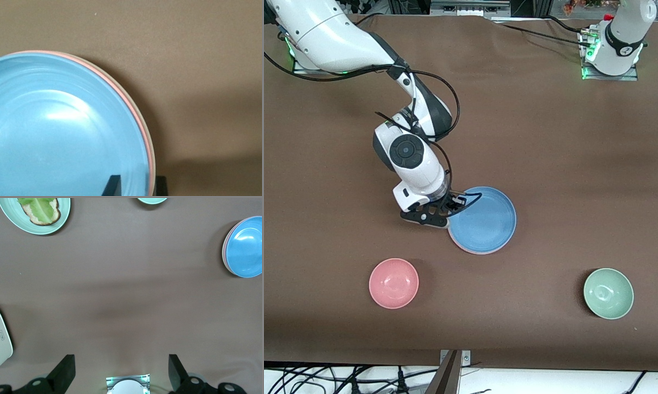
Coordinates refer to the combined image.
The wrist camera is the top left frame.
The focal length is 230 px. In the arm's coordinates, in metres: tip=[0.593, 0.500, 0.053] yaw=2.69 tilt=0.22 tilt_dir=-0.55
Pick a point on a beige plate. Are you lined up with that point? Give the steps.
Beige plate: at (140, 119)
Going straight down, the gripper lands at: (146, 177)
Offset right in the picture ≈ -0.003 m
Offset up in the picture ≈ 0.046 m
Picture right, in the arm's axes = (cos(yaw), sin(yaw)) = (cos(2.69), sin(2.69)) = (-0.900, 0.436)
Picture up, in the arm's axes = (-sin(yaw), cos(yaw)) = (-0.436, -0.900)
Move = offset right × picture right + offset up × picture up = -0.003 × (-0.900, 0.436) + 0.046 × (-0.436, -0.900) = (-0.017, -0.043) m
New position = tip + move = (0.593, 0.500) + (-0.017, -0.043) = (0.576, 0.457) m
Length of the move = √((-0.017)² + (-0.043)²) = 0.046 m
Lined up (within 0.02 m)? 0.046 ≥ 0.02, so no
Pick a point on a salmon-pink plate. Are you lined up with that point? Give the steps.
Salmon-pink plate: at (118, 86)
Going straight down, the gripper lands at: (146, 177)
Offset right in the picture ≈ -0.021 m
Offset up in the picture ≈ 0.073 m
Picture right, in the arm's axes = (cos(yaw), sin(yaw)) = (cos(2.69), sin(2.69)) = (-0.900, 0.436)
Picture up, in the arm's axes = (-sin(yaw), cos(yaw)) = (-0.436, -0.900)
Move = offset right × picture right + offset up × picture up = -0.021 × (-0.900, 0.436) + 0.073 × (-0.436, -0.900) = (-0.013, -0.075) m
New position = tip + move = (0.593, 0.500) + (-0.013, -0.075) = (0.580, 0.425) m
Length of the move = √((-0.013)² + (-0.075)²) = 0.076 m
Lined up (within 0.02 m)? 0.076 ≥ 0.02, so no
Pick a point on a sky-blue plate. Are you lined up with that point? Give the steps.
Sky-blue plate: at (39, 147)
Going straight down, the gripper lands at: (146, 177)
Offset right in the picture ≈ -0.109 m
Offset up in the picture ≈ 0.016 m
Picture right, in the arm's axes = (cos(yaw), sin(yaw)) = (cos(2.69), sin(2.69)) = (-0.900, 0.436)
Picture up, in the arm's axes = (-sin(yaw), cos(yaw)) = (-0.436, -0.900)
Move = offset right × picture right + offset up × picture up = -0.109 × (-0.900, 0.436) + 0.016 × (-0.436, -0.900) = (0.091, -0.062) m
New position = tip + move = (0.593, 0.500) + (0.091, -0.062) = (0.684, 0.438) m
Length of the move = √(0.091² + (-0.062)²) = 0.110 m
Lined up (within 0.02 m)? 0.110 ≥ 0.02, so no
